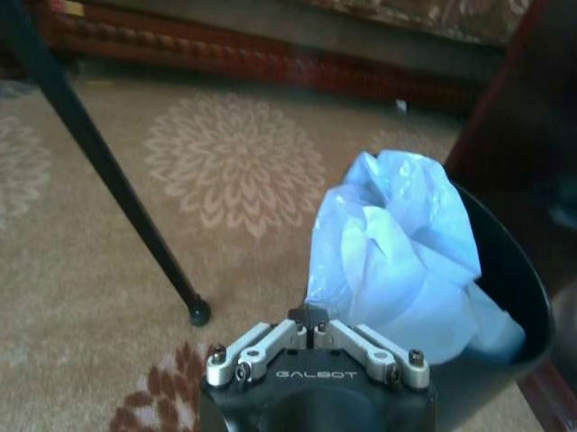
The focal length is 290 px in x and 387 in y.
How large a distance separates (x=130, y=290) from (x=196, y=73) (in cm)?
61.3

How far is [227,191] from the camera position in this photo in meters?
0.649

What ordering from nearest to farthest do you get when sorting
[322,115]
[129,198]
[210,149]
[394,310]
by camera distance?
[394,310], [129,198], [210,149], [322,115]

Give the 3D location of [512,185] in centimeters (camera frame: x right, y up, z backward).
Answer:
(43.8, 5.1, -58.5)

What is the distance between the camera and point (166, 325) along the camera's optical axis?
44.3cm

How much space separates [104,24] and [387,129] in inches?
33.27

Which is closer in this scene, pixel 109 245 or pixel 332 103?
pixel 109 245

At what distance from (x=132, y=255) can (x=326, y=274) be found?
409 mm

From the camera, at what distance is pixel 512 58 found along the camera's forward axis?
0.576 m

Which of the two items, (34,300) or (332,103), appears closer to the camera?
(34,300)

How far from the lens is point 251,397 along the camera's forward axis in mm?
117

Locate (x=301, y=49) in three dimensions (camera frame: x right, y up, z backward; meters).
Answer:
(0.023, 0.355, -0.818)

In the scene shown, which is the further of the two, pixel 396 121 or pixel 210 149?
pixel 396 121

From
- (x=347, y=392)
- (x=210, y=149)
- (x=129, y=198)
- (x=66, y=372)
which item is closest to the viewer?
(x=347, y=392)

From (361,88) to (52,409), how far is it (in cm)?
90.4

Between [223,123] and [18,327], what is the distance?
0.533 metres

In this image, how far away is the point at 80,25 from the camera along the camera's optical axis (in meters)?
0.632

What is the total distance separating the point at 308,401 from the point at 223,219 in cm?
51.0

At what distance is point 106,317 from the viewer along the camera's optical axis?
427 millimetres

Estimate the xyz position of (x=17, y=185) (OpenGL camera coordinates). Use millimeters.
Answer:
(-485, 44, -513)

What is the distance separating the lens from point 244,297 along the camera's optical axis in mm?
510

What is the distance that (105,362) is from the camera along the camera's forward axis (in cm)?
39.2

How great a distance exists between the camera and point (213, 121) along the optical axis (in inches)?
31.01
